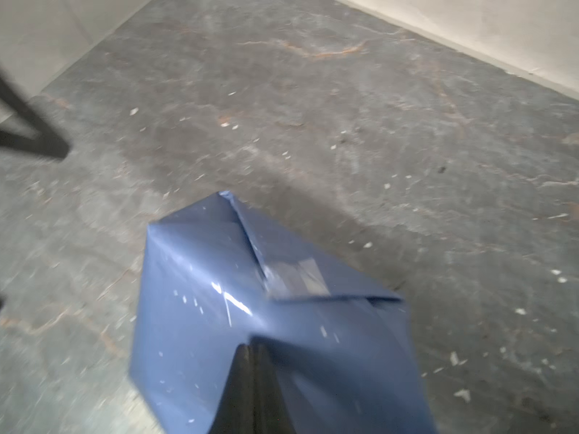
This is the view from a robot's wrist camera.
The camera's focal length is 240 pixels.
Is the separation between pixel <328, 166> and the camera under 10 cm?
Nope.
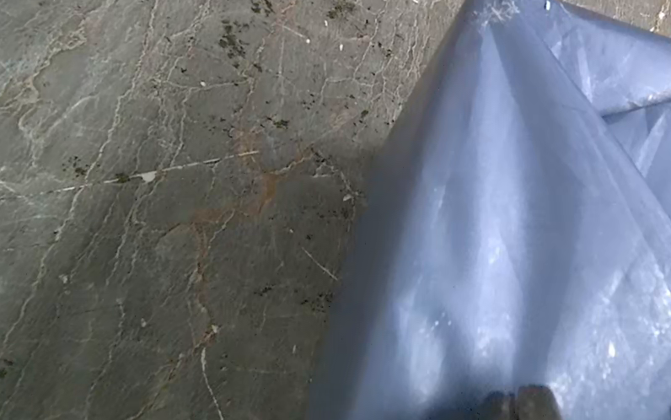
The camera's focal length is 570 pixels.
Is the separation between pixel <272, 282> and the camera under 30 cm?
Yep.
